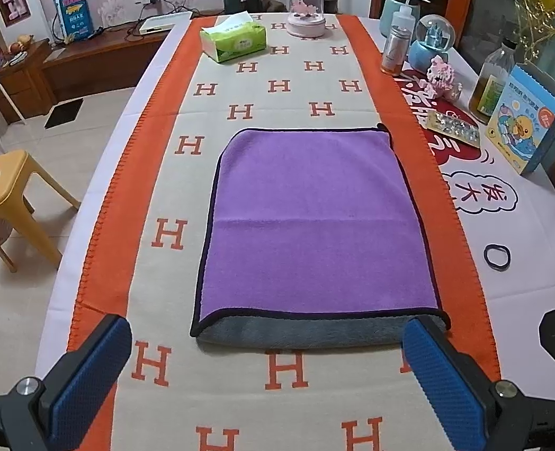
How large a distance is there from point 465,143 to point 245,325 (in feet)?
1.705

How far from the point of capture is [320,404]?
11.95 inches

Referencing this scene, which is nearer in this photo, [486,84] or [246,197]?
[246,197]

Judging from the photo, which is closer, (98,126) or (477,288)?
(477,288)

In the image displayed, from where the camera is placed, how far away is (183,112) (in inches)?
22.62

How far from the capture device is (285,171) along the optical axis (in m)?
0.478

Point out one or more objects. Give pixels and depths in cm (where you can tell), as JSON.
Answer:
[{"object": "H-pattern runner", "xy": [245, 397], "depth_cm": 30.8}, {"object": "glass dome ornament", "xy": [306, 7]}, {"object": "green tissue box", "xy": [234, 42], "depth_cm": 66.3}, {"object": "towel", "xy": [315, 227], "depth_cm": 42.3}, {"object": "table", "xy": [525, 291], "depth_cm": 37.0}, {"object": "yellow stool", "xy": [1, 195], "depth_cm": 86.4}]

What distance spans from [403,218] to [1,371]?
158.3 cm

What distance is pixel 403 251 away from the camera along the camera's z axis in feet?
1.322

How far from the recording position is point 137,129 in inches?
21.67

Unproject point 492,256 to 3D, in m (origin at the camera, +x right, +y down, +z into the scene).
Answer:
(0.318, 0.046, 0.403)

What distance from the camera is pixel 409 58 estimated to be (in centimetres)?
69.1

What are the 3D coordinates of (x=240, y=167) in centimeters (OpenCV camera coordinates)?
(-5.5, -8.6, 48.0)

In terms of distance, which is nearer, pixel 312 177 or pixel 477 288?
pixel 477 288

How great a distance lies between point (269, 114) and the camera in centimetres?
56.7

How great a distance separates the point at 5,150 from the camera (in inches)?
66.43

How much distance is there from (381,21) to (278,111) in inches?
21.42

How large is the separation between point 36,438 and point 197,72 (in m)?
0.741
